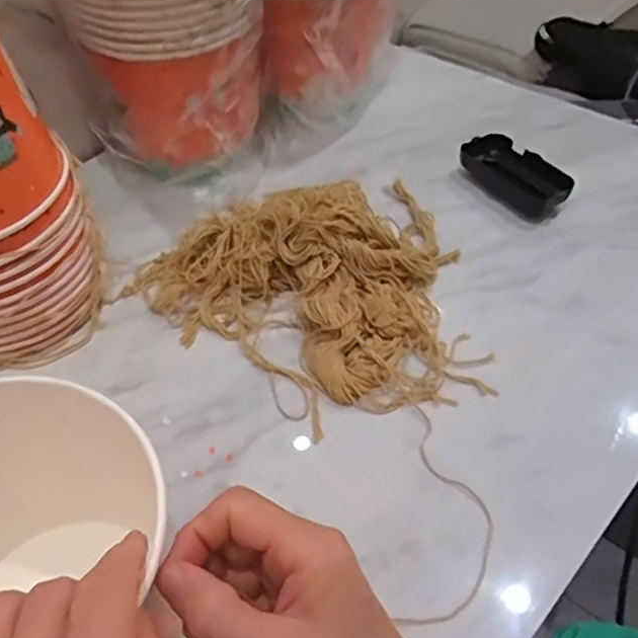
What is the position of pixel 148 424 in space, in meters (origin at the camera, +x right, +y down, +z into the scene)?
(-0.123, 0.077, 0.438)

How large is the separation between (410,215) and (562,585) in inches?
13.81

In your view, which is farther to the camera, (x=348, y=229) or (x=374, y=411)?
(x=348, y=229)

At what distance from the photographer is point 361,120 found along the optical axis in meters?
0.74

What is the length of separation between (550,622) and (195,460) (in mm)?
739

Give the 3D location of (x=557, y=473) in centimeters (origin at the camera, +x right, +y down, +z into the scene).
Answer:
(15.8, 10.5, 41.5)

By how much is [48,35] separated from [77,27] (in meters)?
0.07

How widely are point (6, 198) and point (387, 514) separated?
33.1cm

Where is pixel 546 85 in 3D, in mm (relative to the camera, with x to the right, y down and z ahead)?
(311, -315, 929)

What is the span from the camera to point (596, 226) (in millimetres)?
579

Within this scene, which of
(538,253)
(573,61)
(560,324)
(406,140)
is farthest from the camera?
(573,61)

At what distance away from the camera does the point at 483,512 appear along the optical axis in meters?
0.39

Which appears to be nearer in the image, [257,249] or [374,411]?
[374,411]

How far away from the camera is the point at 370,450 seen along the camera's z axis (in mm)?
425

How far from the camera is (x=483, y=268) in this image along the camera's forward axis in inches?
21.73

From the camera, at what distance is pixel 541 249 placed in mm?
563

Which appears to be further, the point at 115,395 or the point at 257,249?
the point at 257,249

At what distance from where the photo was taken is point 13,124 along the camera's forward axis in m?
0.42

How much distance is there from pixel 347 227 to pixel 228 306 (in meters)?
0.12

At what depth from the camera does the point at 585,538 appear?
377mm

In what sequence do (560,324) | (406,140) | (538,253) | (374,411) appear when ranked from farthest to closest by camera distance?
(406,140) > (538,253) > (560,324) > (374,411)

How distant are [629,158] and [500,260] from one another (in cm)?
19.1

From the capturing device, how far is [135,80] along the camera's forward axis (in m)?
0.57
